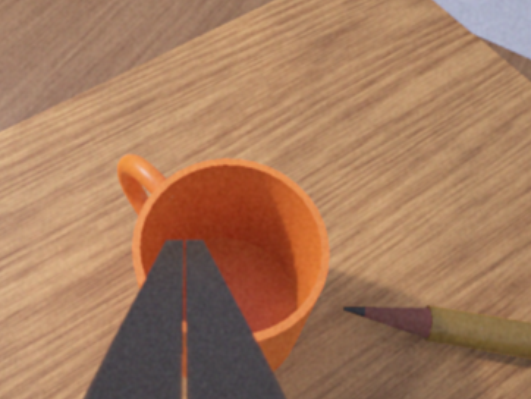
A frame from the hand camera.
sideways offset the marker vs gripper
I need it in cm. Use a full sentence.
Laterally, the marker lies away from the gripper tips by 14.1 cm right.

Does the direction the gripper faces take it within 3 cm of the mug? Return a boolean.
false

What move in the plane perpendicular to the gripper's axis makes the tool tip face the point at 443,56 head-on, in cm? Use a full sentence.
Lining up the fingers on the point at 443,56 means moving them 17.2 cm right and 4.1 cm up.

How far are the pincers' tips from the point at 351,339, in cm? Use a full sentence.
The Euclidean distance from the gripper fingertips to the point at 351,339 is 17.6 cm.

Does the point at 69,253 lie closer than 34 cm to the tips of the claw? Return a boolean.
true

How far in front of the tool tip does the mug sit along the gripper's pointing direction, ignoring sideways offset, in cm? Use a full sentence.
The mug lies ahead of the gripper tips, along the gripper axis, by 15.5 cm.

